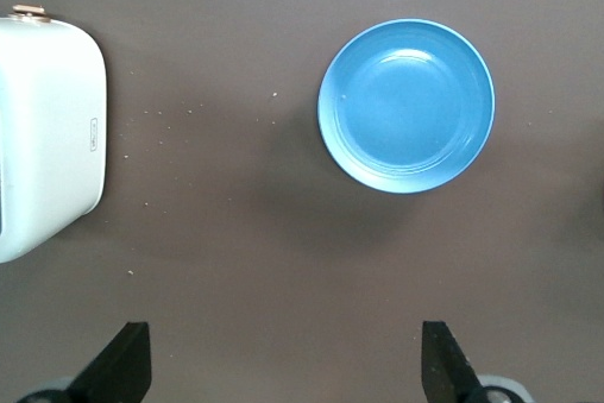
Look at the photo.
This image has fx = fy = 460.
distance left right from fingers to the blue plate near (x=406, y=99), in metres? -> Probably 0.114 m to the right.
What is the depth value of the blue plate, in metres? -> 0.537 m or so.
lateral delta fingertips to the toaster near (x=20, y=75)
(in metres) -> About 0.240 m to the left.
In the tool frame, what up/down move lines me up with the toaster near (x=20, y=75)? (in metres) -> You'd move 0.111 m up.
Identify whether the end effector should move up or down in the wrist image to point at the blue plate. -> Shift up, then it points at the blue plate.
